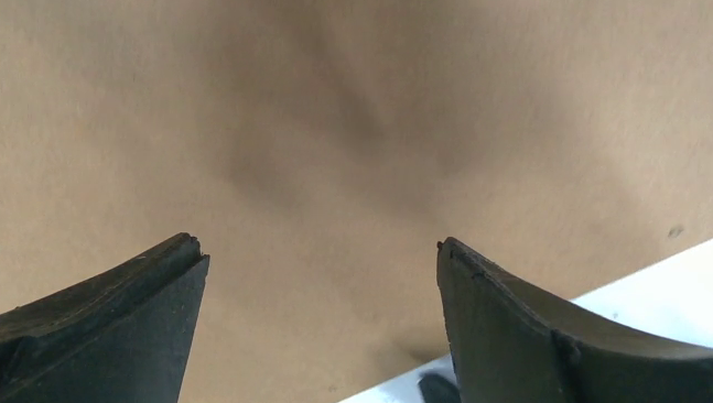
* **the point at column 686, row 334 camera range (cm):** 24.3
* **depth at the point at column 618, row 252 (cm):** 20.2
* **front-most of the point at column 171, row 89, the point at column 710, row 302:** point at column 171, row 89
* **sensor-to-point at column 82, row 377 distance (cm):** 7.8
